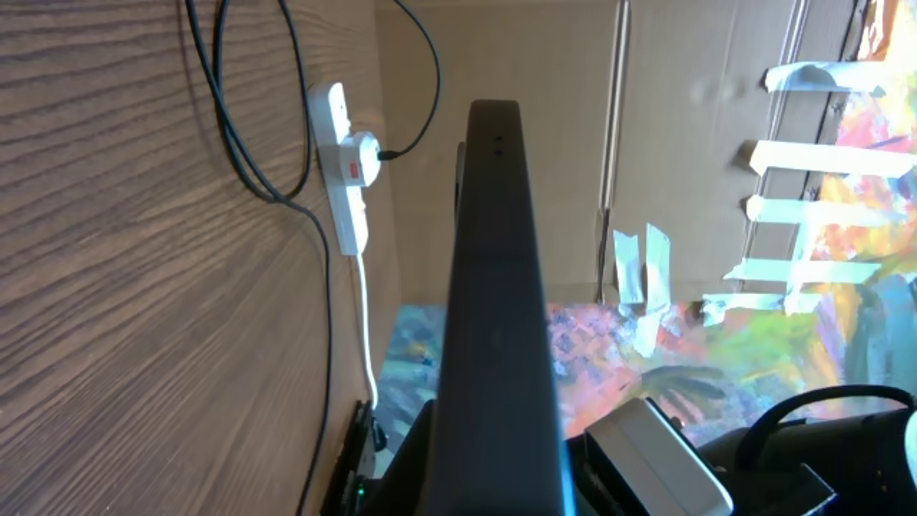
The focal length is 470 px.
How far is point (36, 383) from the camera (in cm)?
18.1
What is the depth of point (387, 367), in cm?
116.5
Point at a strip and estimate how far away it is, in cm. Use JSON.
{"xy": [800, 156], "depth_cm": 93.9}
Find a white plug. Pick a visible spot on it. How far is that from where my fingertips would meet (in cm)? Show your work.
Where the fingertips would meet: pixel (455, 423), depth ≈ 9.5 cm
White plug: pixel (348, 151), depth ≈ 50.4 cm
Ahead = object depth - fingertip depth = 50.4 - 9.5 = 40.9 cm
Right of the fingertips ≈ -11.9 cm
Down from the fingertips ≈ -15.0 cm
Straight-line distance = √(ahead² + right² + down²) = √(40.9² + (-11.9)² + (-15.0)²) = 45.2 cm
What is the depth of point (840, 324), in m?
1.12
